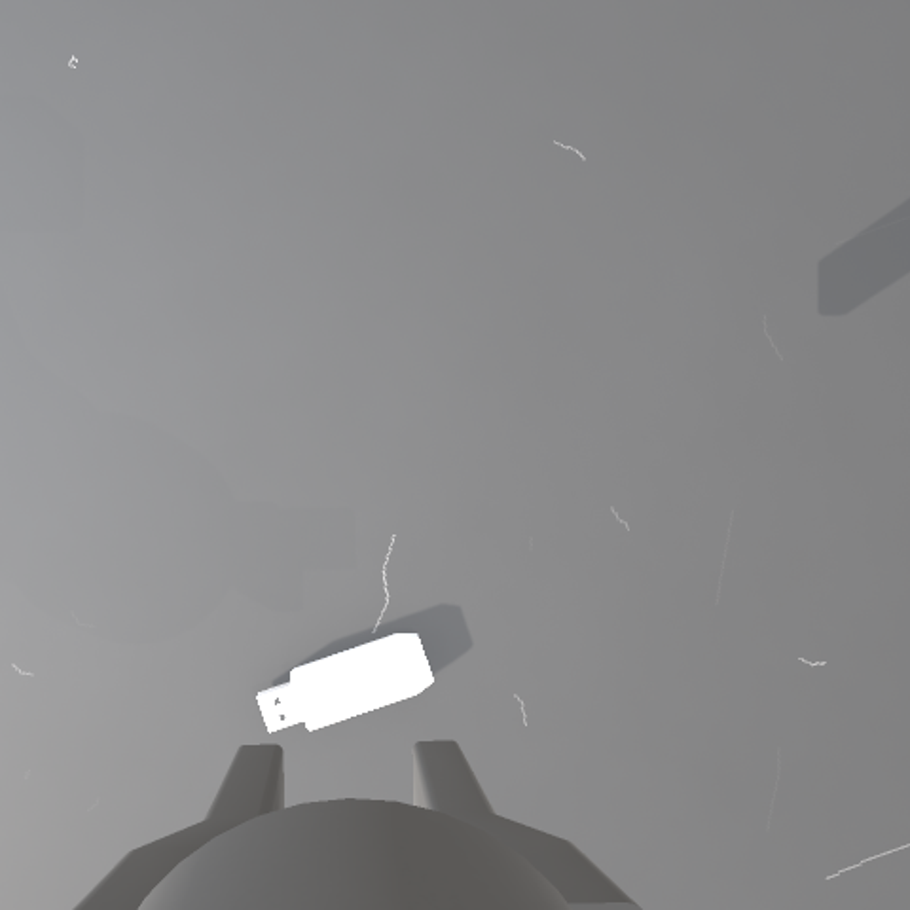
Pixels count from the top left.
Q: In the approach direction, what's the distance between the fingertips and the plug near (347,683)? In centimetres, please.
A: 8.8 cm.
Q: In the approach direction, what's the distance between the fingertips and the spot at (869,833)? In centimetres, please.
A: 9.6 cm.
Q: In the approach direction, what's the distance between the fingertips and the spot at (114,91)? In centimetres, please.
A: 10.0 cm.
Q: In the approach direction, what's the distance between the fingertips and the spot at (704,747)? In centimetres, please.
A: 9.7 cm.
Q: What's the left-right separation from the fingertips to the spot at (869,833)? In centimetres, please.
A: Right 16.8 cm.
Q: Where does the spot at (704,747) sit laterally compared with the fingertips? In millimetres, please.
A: Right 115 mm.
